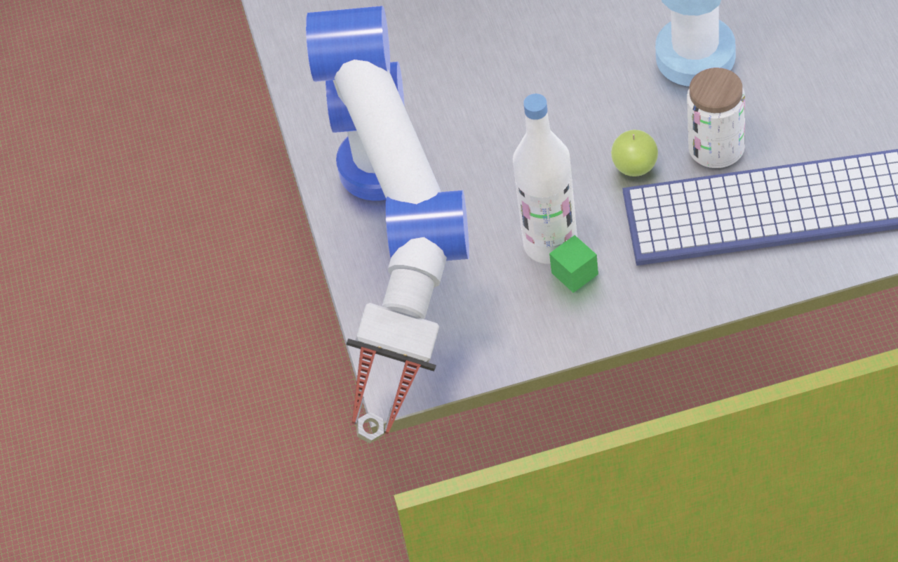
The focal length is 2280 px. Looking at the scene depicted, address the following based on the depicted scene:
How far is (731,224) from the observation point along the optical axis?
123.70 inches

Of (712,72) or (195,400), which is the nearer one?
(712,72)

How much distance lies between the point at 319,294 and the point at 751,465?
1.568 metres

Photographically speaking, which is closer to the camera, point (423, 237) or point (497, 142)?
point (423, 237)

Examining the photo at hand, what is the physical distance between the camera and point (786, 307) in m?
3.075

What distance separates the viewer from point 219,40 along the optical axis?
4.448 meters

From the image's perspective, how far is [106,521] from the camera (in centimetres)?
383.1

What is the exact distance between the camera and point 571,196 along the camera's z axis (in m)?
3.073

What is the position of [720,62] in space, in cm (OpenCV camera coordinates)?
(39.3, -31.5, 329.1)

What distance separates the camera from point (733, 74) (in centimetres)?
314.4

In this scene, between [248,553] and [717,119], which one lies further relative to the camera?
[248,553]

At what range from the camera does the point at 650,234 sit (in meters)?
3.150

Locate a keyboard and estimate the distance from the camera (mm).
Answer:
(763, 207), 3153 mm

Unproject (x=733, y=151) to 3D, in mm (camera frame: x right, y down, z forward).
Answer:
(400, -182, 3196)

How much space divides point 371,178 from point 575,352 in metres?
0.406

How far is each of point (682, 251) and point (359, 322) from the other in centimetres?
45.5

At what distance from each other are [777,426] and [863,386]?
0.347ft

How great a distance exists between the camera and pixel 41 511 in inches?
151.84

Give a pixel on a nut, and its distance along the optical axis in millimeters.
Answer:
(374, 419), 2860 millimeters
